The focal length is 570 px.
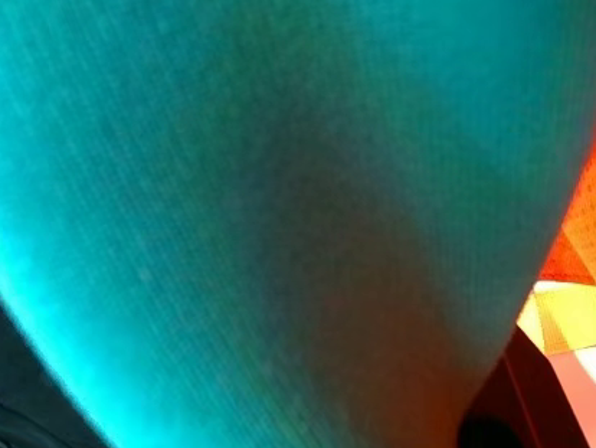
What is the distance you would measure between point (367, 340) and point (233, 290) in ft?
0.05

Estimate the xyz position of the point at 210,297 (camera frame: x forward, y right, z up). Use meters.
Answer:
(0.049, -0.007, -0.006)

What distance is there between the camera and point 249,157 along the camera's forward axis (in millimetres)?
48

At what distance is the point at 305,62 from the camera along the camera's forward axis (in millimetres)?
48

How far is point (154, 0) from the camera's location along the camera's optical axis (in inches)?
1.68

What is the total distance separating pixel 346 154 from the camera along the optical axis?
0.05 metres

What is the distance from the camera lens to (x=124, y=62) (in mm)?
43

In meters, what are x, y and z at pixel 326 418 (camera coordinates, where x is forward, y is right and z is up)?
(0.054, 0.003, -0.018)

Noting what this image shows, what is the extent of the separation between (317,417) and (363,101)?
1.15 inches

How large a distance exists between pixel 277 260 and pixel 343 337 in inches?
0.41

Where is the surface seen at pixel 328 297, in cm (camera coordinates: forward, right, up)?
(5.3, 0.3, -0.7)

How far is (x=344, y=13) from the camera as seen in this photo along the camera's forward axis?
0.05 m

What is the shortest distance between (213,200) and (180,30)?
1.4 cm

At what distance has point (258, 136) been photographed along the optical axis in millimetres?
48

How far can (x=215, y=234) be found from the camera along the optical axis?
49 millimetres

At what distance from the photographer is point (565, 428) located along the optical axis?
0.210 feet
